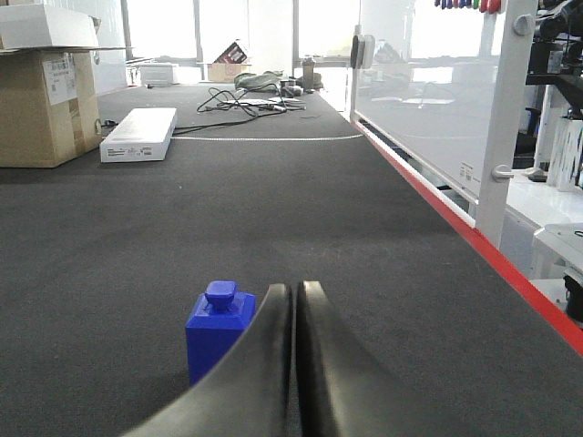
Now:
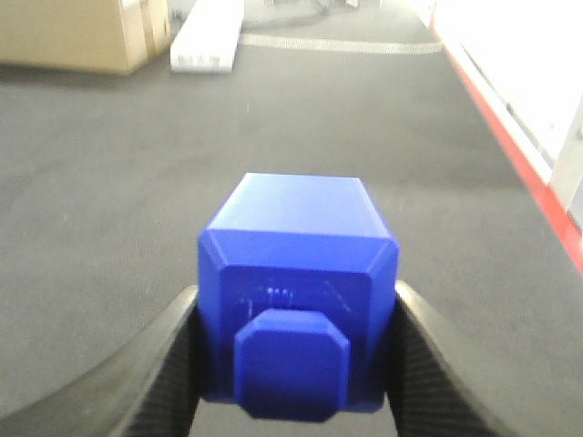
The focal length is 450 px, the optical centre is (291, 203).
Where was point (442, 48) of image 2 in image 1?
[364, 137]
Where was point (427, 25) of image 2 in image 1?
[349, 119]
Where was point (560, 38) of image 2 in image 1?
[460, 101]
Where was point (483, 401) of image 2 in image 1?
on the gripper
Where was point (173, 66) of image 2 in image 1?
[103, 158]
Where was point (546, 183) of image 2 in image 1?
[473, 227]
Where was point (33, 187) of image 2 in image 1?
out of view
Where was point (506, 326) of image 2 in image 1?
[457, 349]
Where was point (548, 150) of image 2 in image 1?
[469, 199]
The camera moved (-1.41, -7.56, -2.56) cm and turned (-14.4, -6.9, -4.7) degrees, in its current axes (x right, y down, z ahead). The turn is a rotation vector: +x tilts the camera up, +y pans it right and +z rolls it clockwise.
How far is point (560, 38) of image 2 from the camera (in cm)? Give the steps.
In image 1: (460, 101)
Lens distortion: small
Without the rotation = (460, 101) rotated by (14.4, 6.9, 4.7) degrees = (560, -19)
Parallax in y = -19 - 38 = -57 px
Pixels from centre = -19 - 203 = -222 px
Depth = (focal length × move down - pixels from centre × move ahead) / parallax = (450 × (-7.56) - (-222) × (-2.56)) / (-57) = (-3402 - 568.32) / (-57) = -3970.32 / (-57) = 69.7 cm
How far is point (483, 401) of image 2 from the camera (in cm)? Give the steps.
In image 1: it moves with the camera, so can't triangulate
Depth ≈ 7.1 cm
